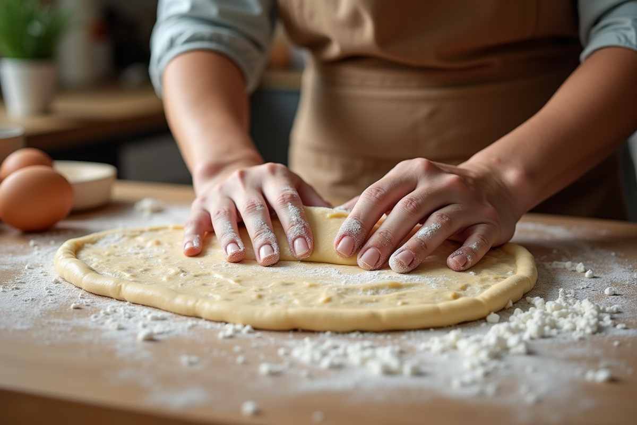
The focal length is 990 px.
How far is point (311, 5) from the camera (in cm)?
98.4
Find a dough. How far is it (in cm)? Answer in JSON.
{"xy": [292, 280], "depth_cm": 74.3}
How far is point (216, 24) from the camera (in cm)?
100.4
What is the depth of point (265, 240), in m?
0.770
